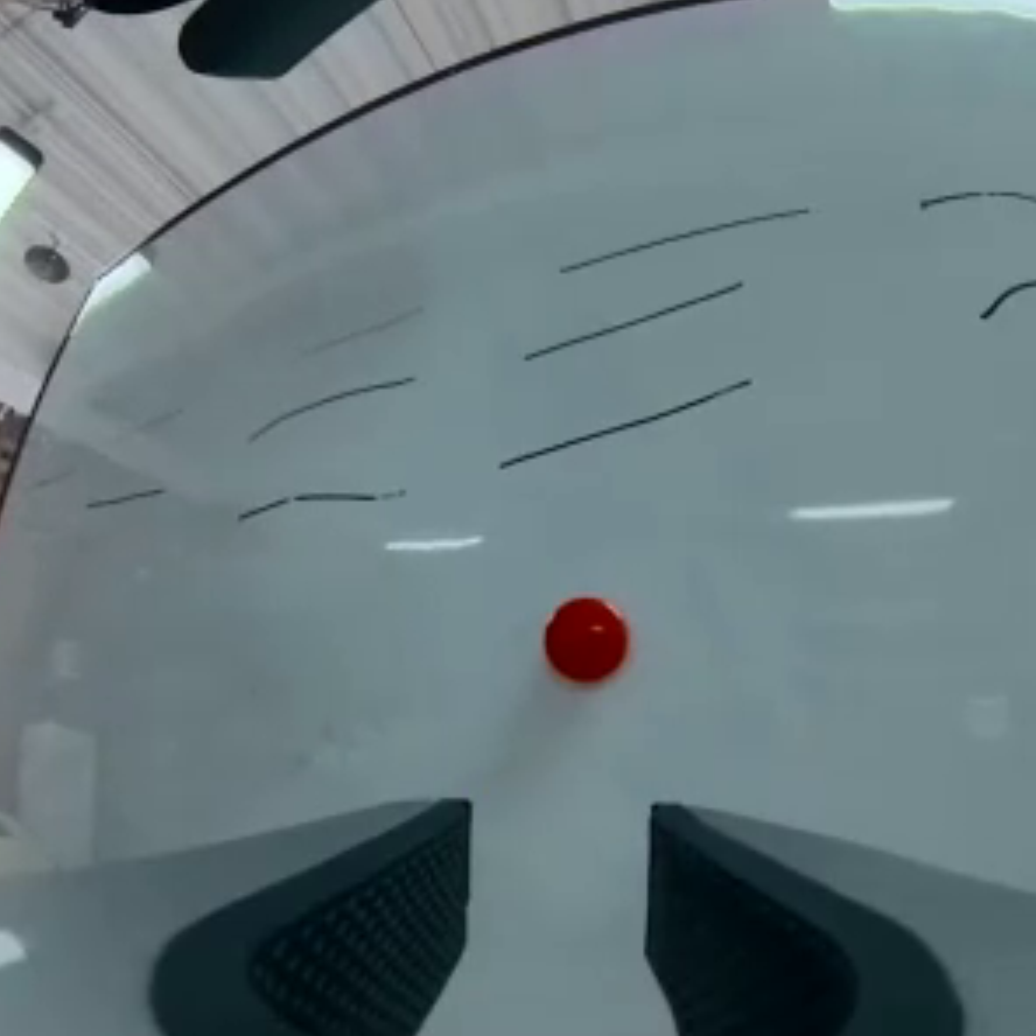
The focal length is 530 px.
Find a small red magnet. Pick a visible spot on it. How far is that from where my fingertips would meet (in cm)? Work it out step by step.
Where the fingertips would meet: at (518, 799), depth ≈ 10.7 cm
Small red magnet: at (589, 642), depth ≈ 16.9 cm
Ahead = object depth - fingertip depth = 16.9 - 10.7 = 6.2 cm
Right of the fingertips ≈ 1.9 cm
Down from the fingertips ≈ -2.3 cm
Distance = sqrt(ahead^2 + right^2 + down^2) = sqrt(6.2^2 + 1.9^2 + (-2.3)^2) = 6.9 cm
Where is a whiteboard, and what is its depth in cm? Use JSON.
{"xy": [1002, 673], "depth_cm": 12.4}
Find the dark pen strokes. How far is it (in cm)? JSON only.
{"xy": [631, 425], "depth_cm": 19.2}
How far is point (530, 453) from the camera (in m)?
0.203
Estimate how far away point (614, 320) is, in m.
0.209
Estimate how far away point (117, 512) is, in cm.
32.0
